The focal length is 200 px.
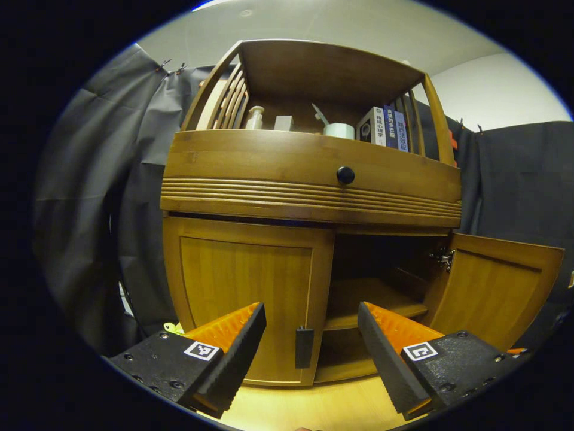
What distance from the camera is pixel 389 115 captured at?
395mm

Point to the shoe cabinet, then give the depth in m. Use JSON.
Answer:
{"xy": [314, 197], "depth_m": 0.247}

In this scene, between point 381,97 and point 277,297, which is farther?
point 381,97

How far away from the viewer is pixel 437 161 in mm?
258

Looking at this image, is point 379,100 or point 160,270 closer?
point 379,100

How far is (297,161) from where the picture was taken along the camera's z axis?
0.244 metres

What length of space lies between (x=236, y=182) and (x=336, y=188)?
0.439ft

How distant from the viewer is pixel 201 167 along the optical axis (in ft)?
0.788

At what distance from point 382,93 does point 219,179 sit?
62.4 centimetres

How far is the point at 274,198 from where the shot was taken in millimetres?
245

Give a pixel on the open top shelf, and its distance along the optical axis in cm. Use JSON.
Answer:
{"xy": [314, 123], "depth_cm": 59.1}

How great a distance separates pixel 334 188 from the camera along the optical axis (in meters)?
0.248

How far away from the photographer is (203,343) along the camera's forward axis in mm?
76

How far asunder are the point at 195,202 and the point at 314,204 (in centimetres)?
16.2

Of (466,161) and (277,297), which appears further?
(466,161)

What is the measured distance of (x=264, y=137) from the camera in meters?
0.241

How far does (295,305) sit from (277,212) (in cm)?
16.6

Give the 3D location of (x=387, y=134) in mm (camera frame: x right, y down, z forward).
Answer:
(245, -234, 395)

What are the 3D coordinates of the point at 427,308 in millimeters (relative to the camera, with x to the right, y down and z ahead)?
(310, 243, 297)
